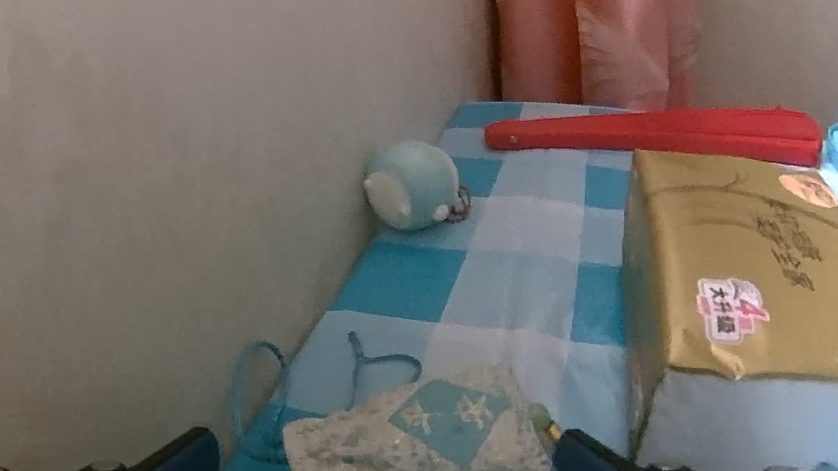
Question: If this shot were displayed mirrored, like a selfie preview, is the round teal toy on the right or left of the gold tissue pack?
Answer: right

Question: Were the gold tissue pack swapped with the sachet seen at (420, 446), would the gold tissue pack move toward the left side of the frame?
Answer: yes

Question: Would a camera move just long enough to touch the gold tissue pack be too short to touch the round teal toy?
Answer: yes

